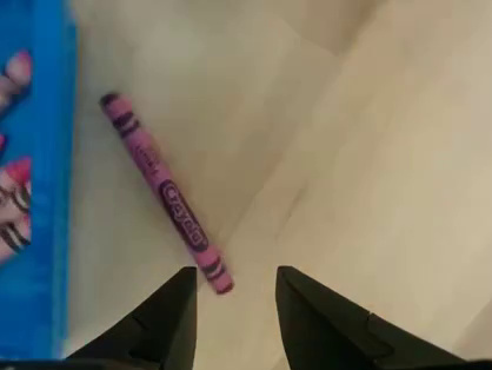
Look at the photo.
In the end effector's frame, what's the up/down move from the current aim to the pink crayon at (x=117, y=106)?
A: down 2 inches B: up 2 inches
B
Camera distance of the pink crayon at (x=117, y=106)?
A: 7 inches B: 5 inches C: 4 inches
B
Figure out whether the pink crayon at (x=117, y=106) lies left or right of the hand.
A: left B: right
A
